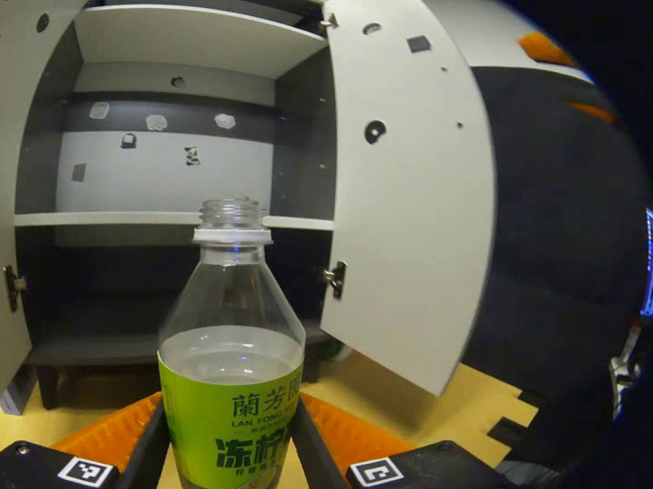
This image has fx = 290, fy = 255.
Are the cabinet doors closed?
No, they are open.

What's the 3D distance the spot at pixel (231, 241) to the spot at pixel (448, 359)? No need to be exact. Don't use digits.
twenty-eight centimetres

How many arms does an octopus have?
Eight

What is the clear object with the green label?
A plastic drink bottle

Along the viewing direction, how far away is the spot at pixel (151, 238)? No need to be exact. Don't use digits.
forty-eight centimetres

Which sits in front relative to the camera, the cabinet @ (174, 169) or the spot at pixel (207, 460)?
the spot at pixel (207, 460)

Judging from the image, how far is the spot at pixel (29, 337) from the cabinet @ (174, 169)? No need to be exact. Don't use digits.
forty-seven centimetres

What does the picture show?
A gripper holds an uncapped plastic drink bottle with a green label in front of an open, empty cabinet.

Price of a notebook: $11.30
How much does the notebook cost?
$11.30

